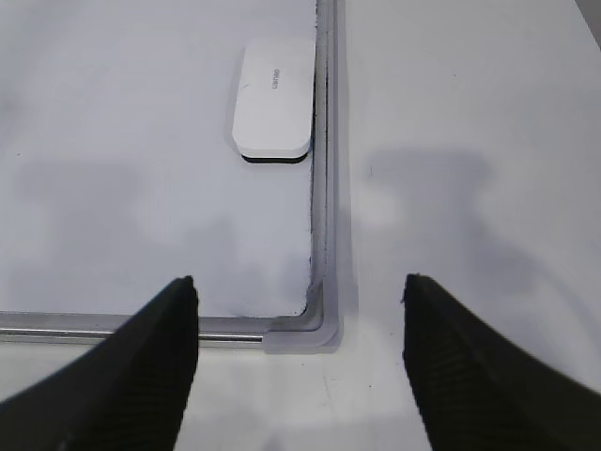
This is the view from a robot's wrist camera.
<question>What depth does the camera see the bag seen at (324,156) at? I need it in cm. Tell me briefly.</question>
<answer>I can't tell, because I don't see any bag.</answer>
